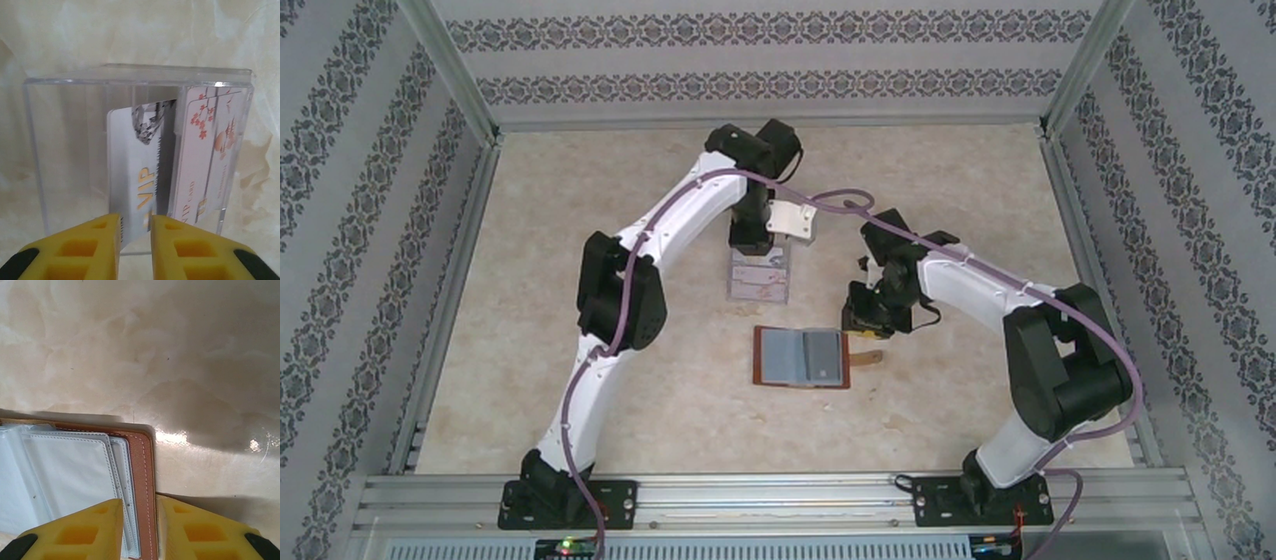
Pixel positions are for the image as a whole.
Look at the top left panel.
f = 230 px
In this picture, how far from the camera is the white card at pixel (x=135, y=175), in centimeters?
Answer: 12.4 centimeters, roughly.
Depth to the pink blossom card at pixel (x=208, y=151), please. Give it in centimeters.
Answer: The depth is 13.4 centimeters.
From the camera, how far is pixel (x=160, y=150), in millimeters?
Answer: I'd say 132 millimeters.
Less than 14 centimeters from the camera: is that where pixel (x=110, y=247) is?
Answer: yes
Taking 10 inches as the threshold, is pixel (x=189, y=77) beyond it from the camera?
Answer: no
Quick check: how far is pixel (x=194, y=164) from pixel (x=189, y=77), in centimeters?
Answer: I get 5.4 centimeters.
